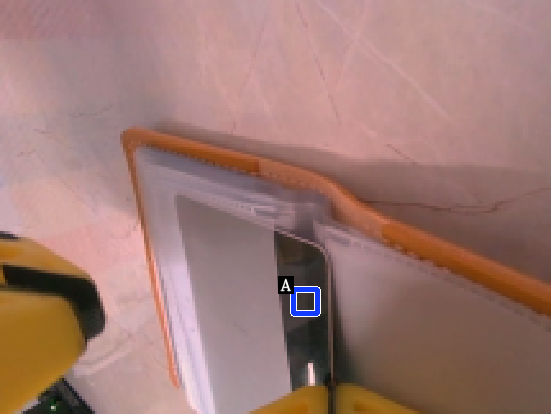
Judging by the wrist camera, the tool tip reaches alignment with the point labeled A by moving up.
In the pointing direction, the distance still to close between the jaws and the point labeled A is 0.7 centimetres.
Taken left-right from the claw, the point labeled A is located 0.6 centimetres to the left.
